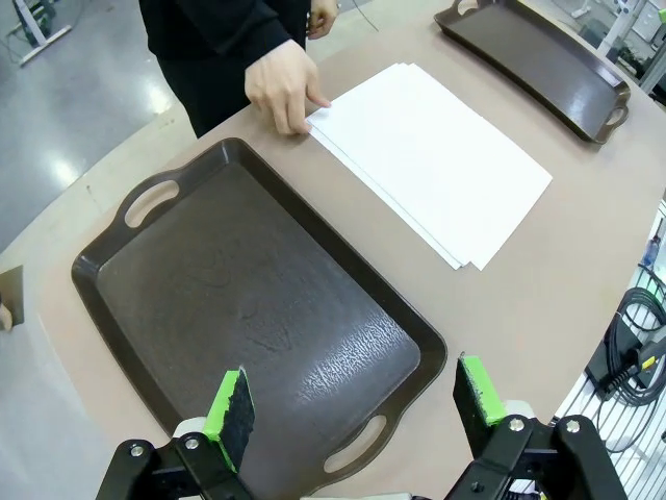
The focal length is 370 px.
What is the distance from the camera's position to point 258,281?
1.399ft

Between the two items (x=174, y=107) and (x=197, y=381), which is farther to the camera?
(x=174, y=107)

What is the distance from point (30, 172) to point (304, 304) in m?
1.845

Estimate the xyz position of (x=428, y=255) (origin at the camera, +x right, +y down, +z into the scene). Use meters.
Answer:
(0.111, -0.015, 0.451)

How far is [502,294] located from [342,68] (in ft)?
1.383

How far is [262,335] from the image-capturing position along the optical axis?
1.335ft

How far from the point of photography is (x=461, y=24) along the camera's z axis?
0.602m

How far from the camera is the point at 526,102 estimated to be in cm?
55.5

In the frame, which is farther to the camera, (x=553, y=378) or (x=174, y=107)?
(x=174, y=107)

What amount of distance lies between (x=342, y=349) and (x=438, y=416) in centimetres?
13.3

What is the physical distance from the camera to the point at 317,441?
37.3 cm

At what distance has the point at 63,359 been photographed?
380mm

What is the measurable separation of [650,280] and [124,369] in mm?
962

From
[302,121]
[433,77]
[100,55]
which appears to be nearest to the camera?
[302,121]

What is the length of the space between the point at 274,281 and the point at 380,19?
2.041m

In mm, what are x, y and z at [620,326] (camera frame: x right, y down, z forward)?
(551, 115, 579)

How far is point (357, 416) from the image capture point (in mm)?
383

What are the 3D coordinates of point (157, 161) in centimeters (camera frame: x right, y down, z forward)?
(-76.2, -44.7, 142.4)

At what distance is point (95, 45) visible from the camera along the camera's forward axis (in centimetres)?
168.4

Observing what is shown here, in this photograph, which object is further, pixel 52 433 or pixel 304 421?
pixel 52 433

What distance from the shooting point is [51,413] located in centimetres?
107.4

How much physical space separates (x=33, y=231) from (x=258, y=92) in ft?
5.019

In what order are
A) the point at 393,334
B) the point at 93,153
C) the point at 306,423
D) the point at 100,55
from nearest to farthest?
the point at 306,423 → the point at 393,334 → the point at 93,153 → the point at 100,55
